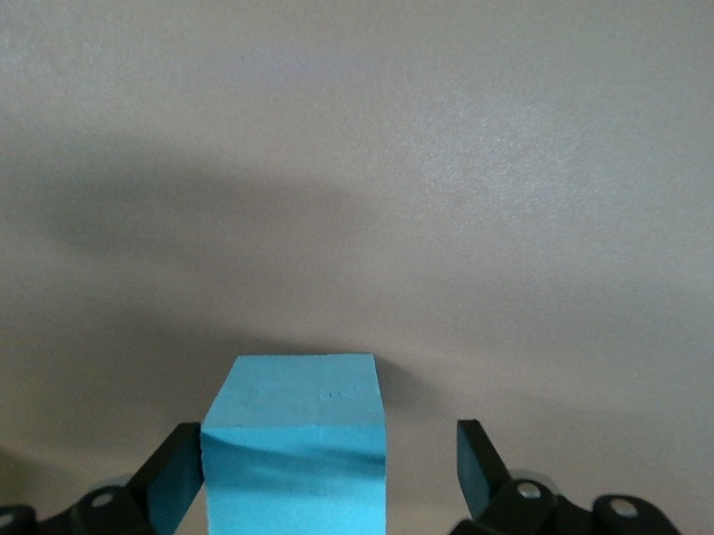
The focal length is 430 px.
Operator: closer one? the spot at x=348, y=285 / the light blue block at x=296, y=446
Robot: light blue block at x=296, y=446
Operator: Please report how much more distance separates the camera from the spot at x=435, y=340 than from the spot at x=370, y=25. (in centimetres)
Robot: 2.8
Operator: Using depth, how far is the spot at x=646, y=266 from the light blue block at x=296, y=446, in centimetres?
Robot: 17.3
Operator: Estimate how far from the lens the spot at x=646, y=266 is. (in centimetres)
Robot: 19.7
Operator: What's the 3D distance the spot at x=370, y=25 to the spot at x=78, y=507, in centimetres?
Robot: 18.2
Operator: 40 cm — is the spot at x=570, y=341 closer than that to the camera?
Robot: yes
